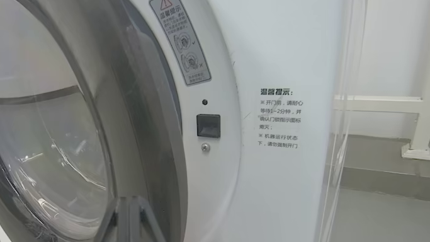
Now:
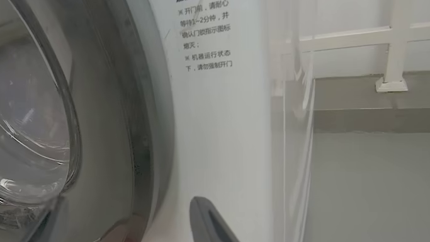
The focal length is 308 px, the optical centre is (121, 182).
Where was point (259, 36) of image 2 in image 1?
[324, 131]
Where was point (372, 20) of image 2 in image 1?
[405, 89]
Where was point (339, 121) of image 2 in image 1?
[362, 180]
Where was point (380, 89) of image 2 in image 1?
[405, 155]
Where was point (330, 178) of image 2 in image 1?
[349, 234]
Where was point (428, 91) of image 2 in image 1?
out of view
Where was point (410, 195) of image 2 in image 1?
out of view
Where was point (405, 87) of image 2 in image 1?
out of view
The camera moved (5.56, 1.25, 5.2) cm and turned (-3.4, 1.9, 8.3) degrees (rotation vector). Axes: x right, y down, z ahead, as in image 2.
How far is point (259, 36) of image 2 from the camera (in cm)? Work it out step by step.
Same point in image 1: (324, 131)
Lens distortion: small
Corrected for the turn = (324, 131) rotated by (3.4, -1.9, -8.3) degrees = (302, 85)
Shift in y = 85 - 36 = 49 px
Pixels from centre = 85 - 182 = -97 px
Depth = (focal length × move down - pixels from centre × move ahead) / shift = (308 × 1.25 - (-97) × 5.2) / 49 = (385 - (-504.4)) / 49 = 889.4 / 49 = 18.2 cm
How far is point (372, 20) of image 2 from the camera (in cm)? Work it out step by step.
Same point in image 1: (405, 89)
Lens distortion: too large to triangulate
Depth by eye ≈ 89.8 cm
